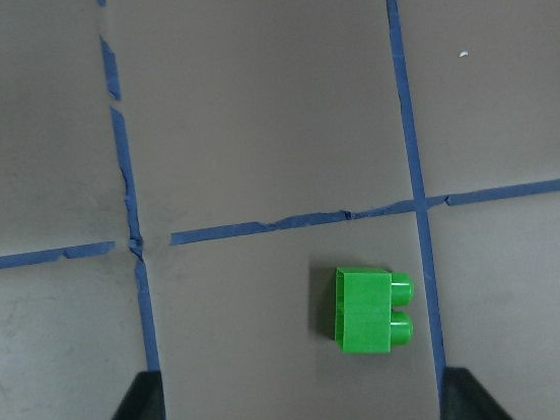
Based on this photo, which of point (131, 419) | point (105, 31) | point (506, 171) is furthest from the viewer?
point (506, 171)

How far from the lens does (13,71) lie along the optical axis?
1.233 ft

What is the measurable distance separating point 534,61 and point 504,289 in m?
0.197

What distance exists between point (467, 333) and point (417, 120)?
18.7 centimetres

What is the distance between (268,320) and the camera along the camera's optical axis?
0.395 m

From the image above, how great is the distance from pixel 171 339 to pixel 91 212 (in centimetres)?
12.4

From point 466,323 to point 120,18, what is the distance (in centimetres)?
38.5

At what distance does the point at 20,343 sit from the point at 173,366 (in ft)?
0.416

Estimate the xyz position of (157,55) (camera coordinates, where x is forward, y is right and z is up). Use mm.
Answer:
(384, -100, 127)

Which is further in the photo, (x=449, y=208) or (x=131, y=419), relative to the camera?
(x=449, y=208)

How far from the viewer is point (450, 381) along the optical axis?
13.9 centimetres

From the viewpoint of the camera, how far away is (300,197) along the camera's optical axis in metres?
0.396

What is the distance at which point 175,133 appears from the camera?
387mm

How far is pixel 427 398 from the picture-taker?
16.00 inches

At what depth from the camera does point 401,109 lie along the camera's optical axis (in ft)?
1.316

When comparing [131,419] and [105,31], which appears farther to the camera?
[105,31]

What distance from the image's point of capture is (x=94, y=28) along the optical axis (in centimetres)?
38.0

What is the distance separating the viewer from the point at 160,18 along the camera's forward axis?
0.384m

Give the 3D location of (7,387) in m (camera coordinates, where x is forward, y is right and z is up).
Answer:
(0.380, -0.224, -0.146)

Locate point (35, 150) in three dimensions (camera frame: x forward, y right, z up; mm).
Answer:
(378, -200, 48)

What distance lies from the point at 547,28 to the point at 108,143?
15.10 inches

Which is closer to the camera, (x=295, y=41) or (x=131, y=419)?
(x=131, y=419)

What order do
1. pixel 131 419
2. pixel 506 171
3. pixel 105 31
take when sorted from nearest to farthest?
1. pixel 131 419
2. pixel 105 31
3. pixel 506 171
